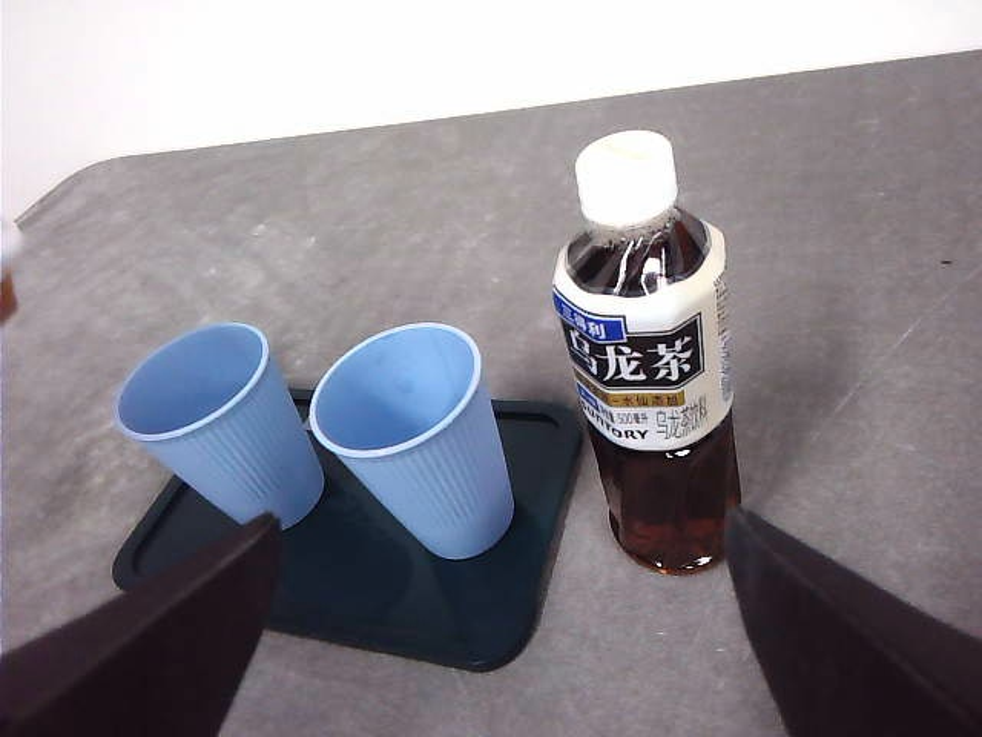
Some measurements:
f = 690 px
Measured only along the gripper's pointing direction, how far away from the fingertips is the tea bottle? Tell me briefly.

4.6 inches from the fingertips.

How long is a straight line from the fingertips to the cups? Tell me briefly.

About 10.1 inches from the cups.

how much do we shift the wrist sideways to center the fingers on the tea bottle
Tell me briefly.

Roughly 1.9 inches right for the tea bottle.

